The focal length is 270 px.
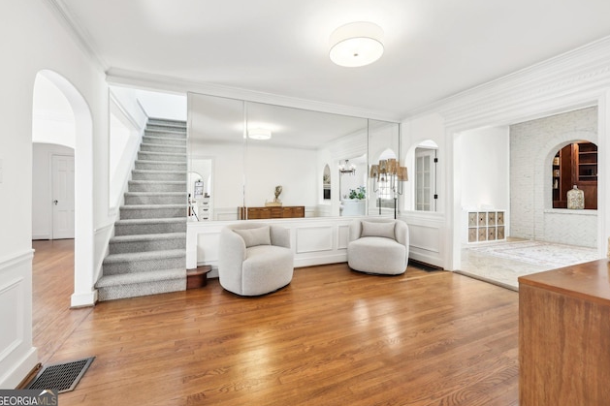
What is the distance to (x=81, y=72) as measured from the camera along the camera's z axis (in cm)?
266

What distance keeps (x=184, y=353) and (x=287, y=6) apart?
2821mm

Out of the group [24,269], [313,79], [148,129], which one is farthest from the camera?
[148,129]

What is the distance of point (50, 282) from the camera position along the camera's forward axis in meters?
3.60

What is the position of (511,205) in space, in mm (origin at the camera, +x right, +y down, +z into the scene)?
(5755, 81, 7513)

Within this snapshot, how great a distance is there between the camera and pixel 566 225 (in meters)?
6.45

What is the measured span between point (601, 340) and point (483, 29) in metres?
2.58

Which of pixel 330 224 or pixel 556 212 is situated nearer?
pixel 330 224

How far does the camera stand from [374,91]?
392 centimetres

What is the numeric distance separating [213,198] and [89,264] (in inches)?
63.0

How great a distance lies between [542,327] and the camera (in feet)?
3.84

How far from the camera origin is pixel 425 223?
4.68 meters

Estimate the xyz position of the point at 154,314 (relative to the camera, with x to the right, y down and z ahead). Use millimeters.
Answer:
(-1511, 1121, 2729)

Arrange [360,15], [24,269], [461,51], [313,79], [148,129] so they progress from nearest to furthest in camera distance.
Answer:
1. [24,269]
2. [360,15]
3. [461,51]
4. [313,79]
5. [148,129]

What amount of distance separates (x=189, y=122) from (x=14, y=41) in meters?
2.14

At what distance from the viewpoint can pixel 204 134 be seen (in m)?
3.89

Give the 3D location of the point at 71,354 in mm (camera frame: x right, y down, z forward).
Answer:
(-1758, 1137, 2044)

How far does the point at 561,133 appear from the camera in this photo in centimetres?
653

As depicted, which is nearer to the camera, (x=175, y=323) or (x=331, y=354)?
(x=331, y=354)

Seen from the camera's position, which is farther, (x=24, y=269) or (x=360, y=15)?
(x=360, y=15)

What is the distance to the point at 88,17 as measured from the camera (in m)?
2.37

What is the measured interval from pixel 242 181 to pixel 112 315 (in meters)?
2.23

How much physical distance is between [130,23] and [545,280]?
3.52 meters
